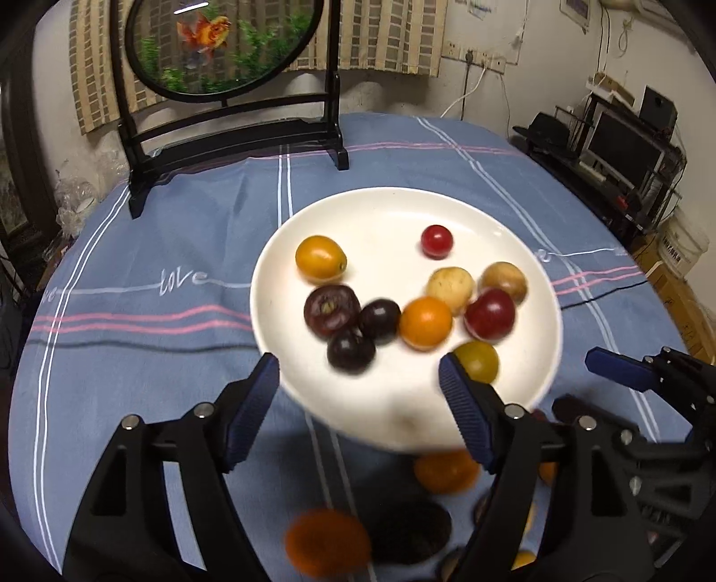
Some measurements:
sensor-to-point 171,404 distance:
15.5 centimetres.
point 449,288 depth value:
19.7 centimetres.
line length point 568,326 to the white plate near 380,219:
22.7 centimetres.
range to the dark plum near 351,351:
16.8 centimetres.
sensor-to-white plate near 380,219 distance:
28.2 centimetres.
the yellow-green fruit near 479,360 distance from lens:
15.3 centimetres.
